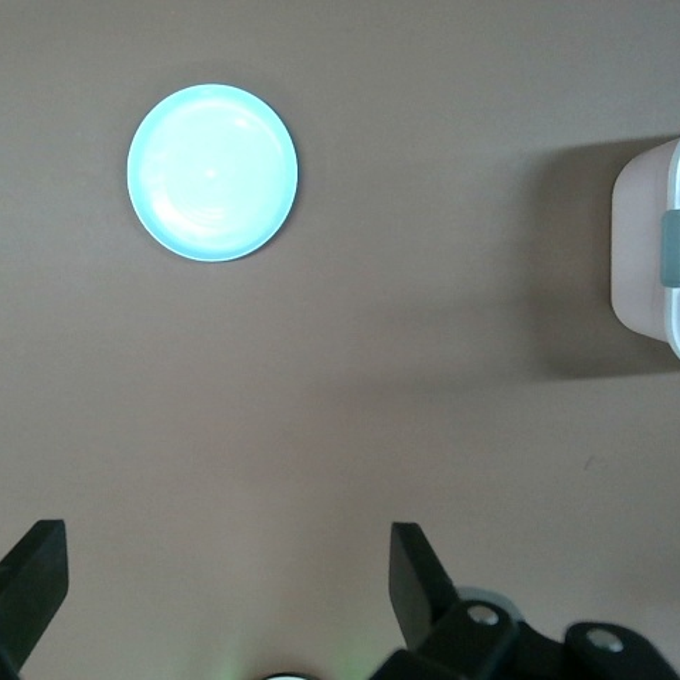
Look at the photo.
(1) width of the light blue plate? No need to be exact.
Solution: roughly 183 mm
